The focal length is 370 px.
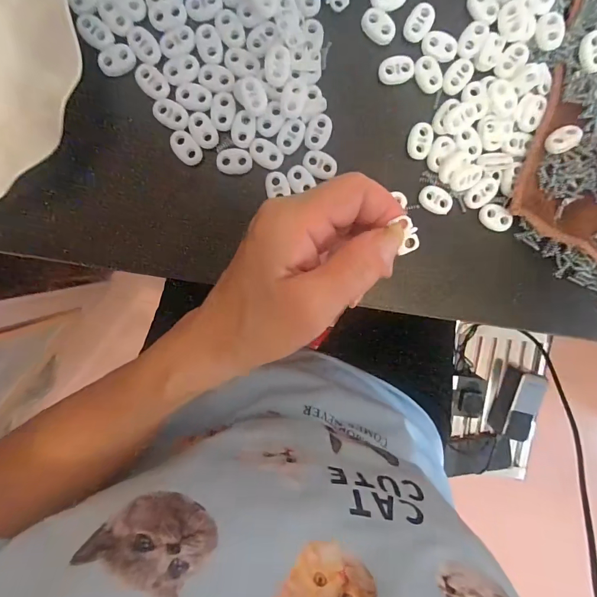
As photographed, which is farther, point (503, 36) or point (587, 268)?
point (587, 268)

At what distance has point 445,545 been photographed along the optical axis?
198mm

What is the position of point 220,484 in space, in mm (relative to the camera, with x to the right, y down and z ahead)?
(-44, 105, 207)

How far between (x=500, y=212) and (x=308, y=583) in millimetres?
241

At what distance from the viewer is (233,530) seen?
0.18 metres

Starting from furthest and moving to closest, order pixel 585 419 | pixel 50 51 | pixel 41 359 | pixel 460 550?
1. pixel 585 419
2. pixel 41 359
3. pixel 50 51
4. pixel 460 550

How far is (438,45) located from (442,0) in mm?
31

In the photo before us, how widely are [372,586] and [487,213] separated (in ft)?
0.74

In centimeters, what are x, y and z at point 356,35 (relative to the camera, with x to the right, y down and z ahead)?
(3.7, -16.7, 23.4)

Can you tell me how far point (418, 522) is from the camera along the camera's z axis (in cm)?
20.8

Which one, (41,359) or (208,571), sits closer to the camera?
(208,571)

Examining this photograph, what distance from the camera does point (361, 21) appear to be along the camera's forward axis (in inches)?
9.09

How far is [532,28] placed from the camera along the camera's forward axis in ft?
0.75

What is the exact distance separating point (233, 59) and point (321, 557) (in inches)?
11.22

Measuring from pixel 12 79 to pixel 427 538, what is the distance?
0.36 meters

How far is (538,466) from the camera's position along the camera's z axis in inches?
29.57

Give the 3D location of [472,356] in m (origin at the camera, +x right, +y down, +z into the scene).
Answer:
(0.337, 0.113, 0.715)

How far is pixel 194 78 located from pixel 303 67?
0.07 meters

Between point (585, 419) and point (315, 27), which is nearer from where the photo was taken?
point (315, 27)

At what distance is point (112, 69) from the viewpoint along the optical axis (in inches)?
8.96

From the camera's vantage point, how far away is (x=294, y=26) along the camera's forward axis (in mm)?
227

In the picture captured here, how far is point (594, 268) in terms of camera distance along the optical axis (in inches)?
9.95

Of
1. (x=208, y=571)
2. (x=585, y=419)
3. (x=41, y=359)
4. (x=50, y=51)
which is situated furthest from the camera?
(x=585, y=419)
